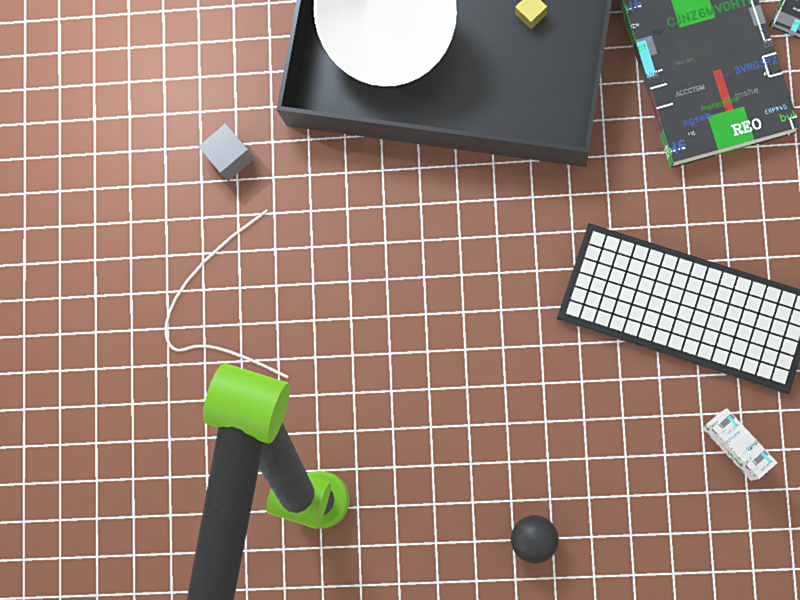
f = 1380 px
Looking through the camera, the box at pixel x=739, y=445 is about 1.65m away.
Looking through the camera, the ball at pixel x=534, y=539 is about 1.67m away.
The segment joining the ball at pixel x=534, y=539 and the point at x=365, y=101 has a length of 0.61m.
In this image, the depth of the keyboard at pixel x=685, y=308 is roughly 1.73m.
